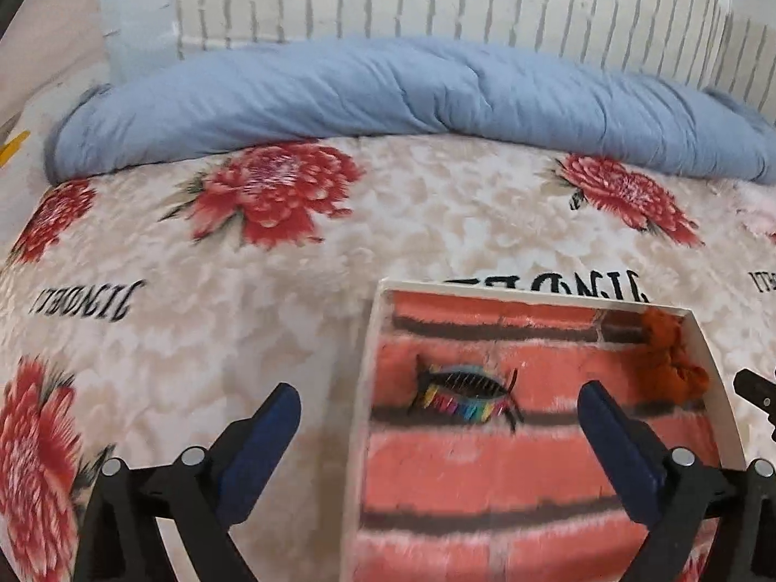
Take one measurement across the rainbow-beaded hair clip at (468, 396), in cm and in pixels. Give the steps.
Physical size ~ 4.1 cm
Edges: (465, 422), (473, 365)
Apparent size = sqrt((473 - 465)**2 + (422 - 365)**2) = 58 px
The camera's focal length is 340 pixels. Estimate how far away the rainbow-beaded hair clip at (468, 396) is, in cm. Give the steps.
Distance from the camera = focal length * physical size / apparent size = 340 * 4.1 / 58 = 24.0 cm
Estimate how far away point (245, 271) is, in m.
0.30
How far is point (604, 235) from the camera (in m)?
0.40
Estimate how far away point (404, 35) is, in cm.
72.4
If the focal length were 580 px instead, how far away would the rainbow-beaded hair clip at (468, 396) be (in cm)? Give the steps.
Distance from the camera = focal length * physical size / apparent size = 580 * 4.1 / 58 = 41.0 cm
